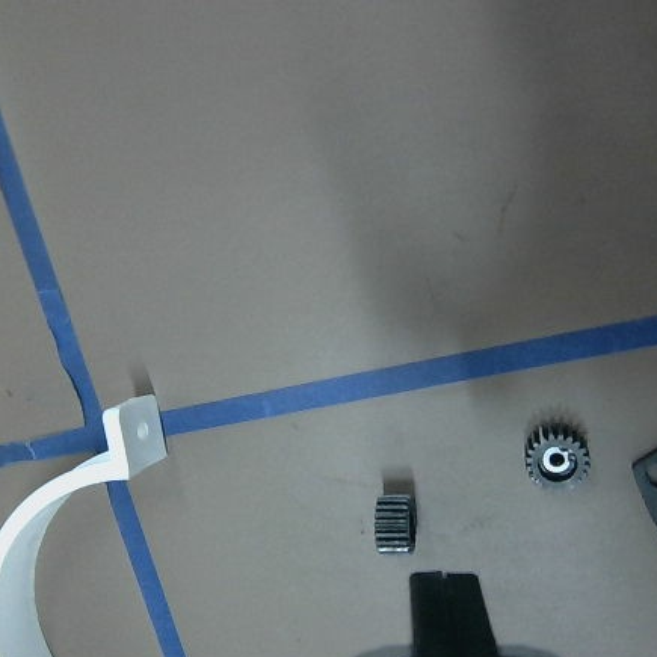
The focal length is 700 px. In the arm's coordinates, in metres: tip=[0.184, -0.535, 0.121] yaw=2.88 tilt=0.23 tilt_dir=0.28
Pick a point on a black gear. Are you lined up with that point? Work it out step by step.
Black gear: pixel (558, 453)
Going straight down, the gripper lands at: (477, 456)
Error right in the image ≈ 0.029 m
Error up in the image ≈ 0.003 m
Image right, in the arm's axes = (cos(yaw), sin(yaw)) = (cos(2.88), sin(2.88)) = (-0.966, 0.259)
Image up, in the arm's axes = (-sin(yaw), cos(yaw)) = (-0.259, -0.966)
Move = error right · image right + error up · image up = 0.029 · (-0.966, 0.259) + 0.003 · (-0.259, -0.966) = (-0.029, 0.005) m
Target = tip + move = (0.184, -0.535) + (-0.029, 0.005) = (0.155, -0.530) m
Length of the move = √((-0.029)² + 0.005²) = 0.029 m
Lined up (within 0.02 m)? 0.029 ≥ 0.02, so no
